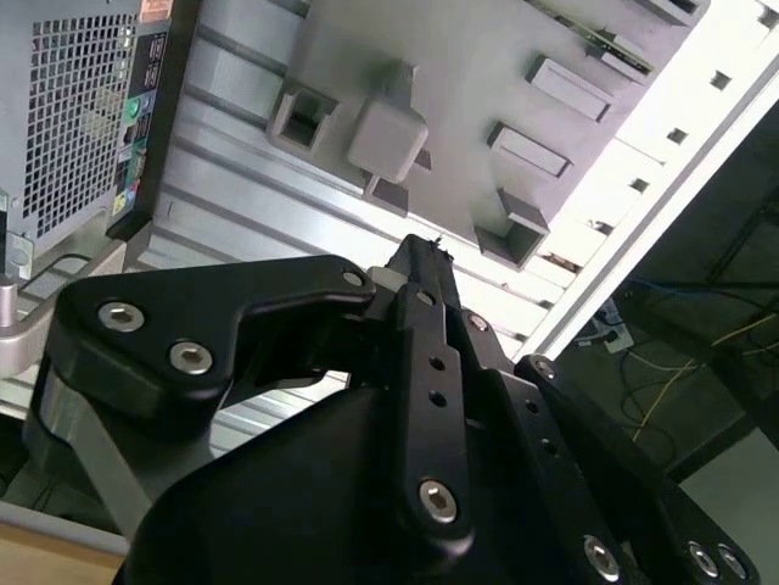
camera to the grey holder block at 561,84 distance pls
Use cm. About 30.3 centimetres.
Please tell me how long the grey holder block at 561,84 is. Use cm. About 5.7 centimetres.
